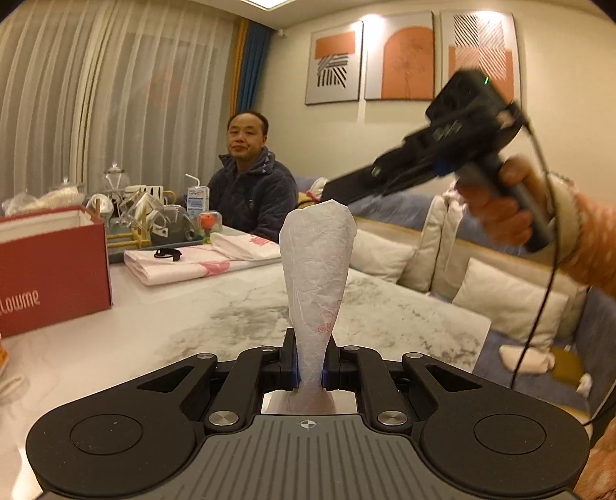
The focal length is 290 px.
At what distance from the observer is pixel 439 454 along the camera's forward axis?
4.6 cm

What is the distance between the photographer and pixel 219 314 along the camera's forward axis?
12.71 inches

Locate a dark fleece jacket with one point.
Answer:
(254, 192)

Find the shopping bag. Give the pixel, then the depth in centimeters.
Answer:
(317, 269), 12.2 centimeters

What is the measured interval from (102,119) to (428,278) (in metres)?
2.387

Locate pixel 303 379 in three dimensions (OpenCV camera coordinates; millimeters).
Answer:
(-1, 42, 102)

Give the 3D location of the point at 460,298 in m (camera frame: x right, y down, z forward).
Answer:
(0.678, 0.142, 1.138)

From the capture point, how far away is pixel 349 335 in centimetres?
31.2

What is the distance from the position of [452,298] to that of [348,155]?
1176 millimetres

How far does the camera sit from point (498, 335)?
3.192ft

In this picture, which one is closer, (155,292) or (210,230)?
(155,292)

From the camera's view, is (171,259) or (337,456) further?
(171,259)

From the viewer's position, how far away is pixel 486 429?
49 millimetres

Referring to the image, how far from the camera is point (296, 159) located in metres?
2.147

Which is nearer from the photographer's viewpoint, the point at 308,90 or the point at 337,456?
the point at 337,456

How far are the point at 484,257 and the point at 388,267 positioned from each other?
1.535 feet

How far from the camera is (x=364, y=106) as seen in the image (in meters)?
1.713

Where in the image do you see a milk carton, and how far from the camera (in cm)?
(198,198), 70.6 cm

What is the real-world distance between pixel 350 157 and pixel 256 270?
161.7 cm

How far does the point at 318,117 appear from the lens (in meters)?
1.967
